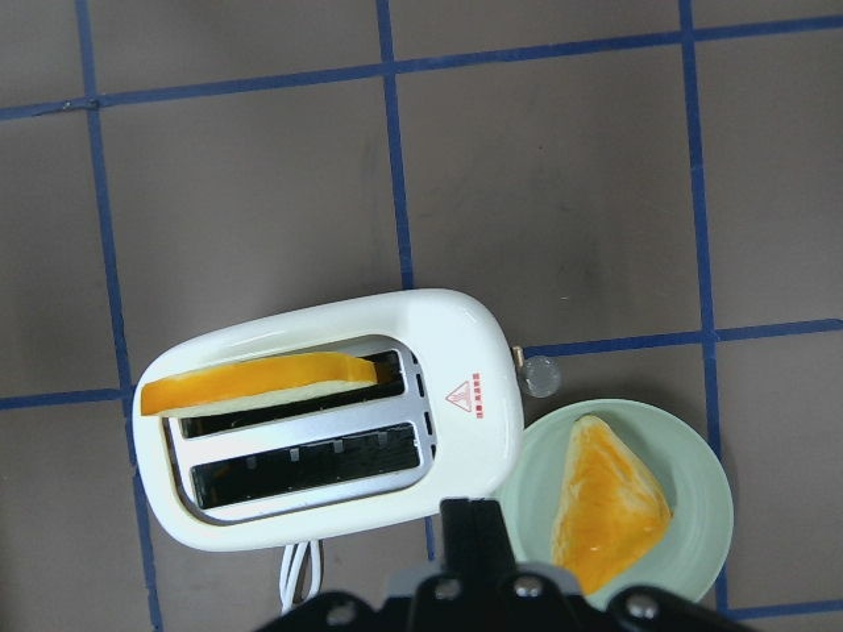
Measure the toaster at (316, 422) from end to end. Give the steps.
Physical size ≈ 22.1 cm
Opposite edges: (137, 458), (517, 382)
Apparent size = sqrt((517 - 137)^2 + (458 - 382)^2) = 388 px
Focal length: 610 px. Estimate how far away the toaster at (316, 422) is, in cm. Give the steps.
Depth = focal length * physical size / apparent size = 610 * 22.1 / 388 = 34.7 cm
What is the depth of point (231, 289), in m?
0.505
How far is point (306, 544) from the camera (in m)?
0.511
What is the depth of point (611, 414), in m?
0.496
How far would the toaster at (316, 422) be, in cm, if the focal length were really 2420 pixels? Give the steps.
Depth = focal length * physical size / apparent size = 2420 * 22.1 / 388 = 137.8 cm
